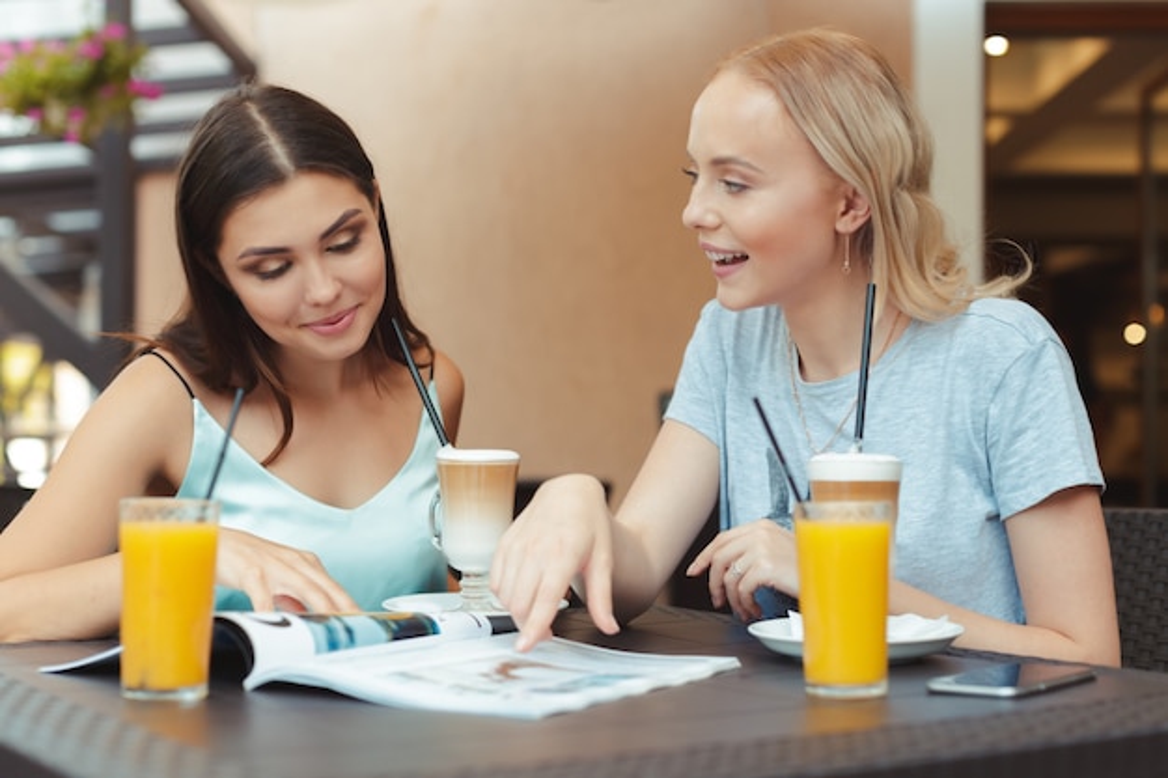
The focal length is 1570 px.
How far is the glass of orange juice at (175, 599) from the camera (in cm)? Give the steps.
Edge pixels: (168, 498), (168, 700)
True size ≈ 14.8 cm
Apparent size = 700 - 498 = 202 px
Distance from the camera = focal length × true size / apparent size = 1570 × 14.8 / 202 = 115.0 cm
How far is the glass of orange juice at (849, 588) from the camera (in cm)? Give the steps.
Edge pixels: (843, 502), (843, 697)
True size ≈ 14.4 cm
Apparent size = 697 - 502 = 195 px
Distance from the camera = focal length × true size / apparent size = 1570 × 14.4 / 195 = 115.9 cm
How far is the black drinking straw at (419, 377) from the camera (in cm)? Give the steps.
Edge pixels: (392, 318), (447, 446)
True size ≈ 16.8 cm
Apparent size = √((447 - 392)² + (446 - 318)²) = 139 px
Distance from the camera = focal length × true size / apparent size = 1570 × 16.8 / 139 = 189.8 cm
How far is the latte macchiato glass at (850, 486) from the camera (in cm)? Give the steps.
Edge pixels: (891, 455), (892, 563)
True size ≈ 9.1 cm
Apparent size = √((892 - 891)² + (563 - 455)²) = 108 px
Distance from the camera = focal length × true size / apparent size = 1570 × 9.1 / 108 = 132.3 cm
